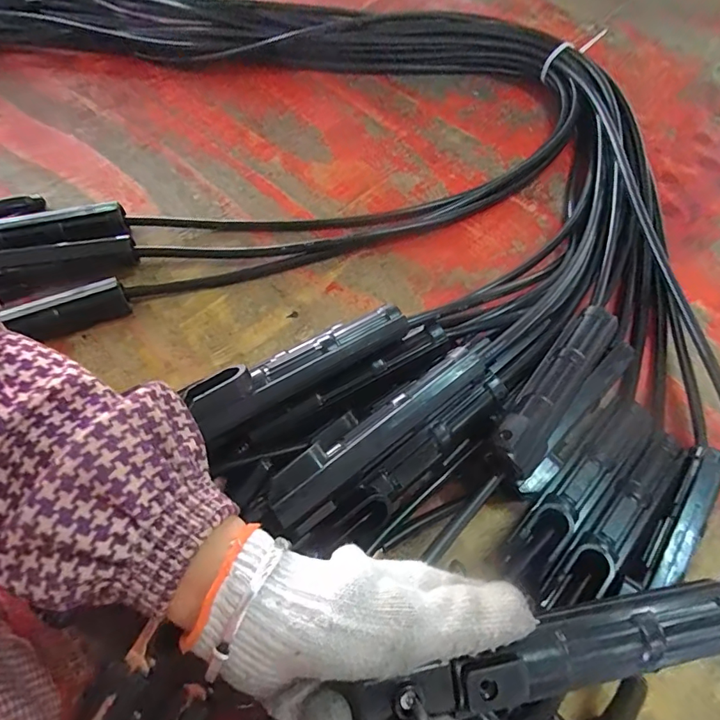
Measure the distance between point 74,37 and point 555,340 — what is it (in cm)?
65.7

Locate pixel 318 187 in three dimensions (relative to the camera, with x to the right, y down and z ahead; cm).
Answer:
(-4.4, -18.1, 49.1)

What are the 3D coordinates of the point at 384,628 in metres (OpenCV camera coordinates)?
(0.010, 0.105, 0.182)

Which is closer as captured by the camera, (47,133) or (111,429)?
(111,429)

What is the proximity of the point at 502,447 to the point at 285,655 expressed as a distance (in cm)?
17.2

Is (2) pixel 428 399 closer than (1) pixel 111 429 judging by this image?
No

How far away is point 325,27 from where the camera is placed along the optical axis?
1.765 feet

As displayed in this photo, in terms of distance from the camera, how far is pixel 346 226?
0.461 meters

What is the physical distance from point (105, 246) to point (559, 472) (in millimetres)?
405

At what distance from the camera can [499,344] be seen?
12.98 inches

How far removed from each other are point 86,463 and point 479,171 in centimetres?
47.2

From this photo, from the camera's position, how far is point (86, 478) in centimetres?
19.2

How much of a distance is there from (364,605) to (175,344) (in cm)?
28.7

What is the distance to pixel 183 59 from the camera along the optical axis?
56.0 centimetres

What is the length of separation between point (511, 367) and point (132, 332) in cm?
31.4

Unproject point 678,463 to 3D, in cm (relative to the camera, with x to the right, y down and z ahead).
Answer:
(22.9, 7.4, 33.5)

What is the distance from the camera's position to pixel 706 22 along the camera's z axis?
0.680 metres

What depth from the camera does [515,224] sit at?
0.473 meters

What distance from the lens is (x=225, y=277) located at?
0.428 metres

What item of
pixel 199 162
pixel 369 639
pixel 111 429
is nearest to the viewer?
pixel 369 639

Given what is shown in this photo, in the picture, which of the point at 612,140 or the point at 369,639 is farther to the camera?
the point at 612,140

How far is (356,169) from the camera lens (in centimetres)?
50.5

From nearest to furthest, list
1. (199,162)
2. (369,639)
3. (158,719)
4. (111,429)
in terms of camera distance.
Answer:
(369,639), (111,429), (158,719), (199,162)
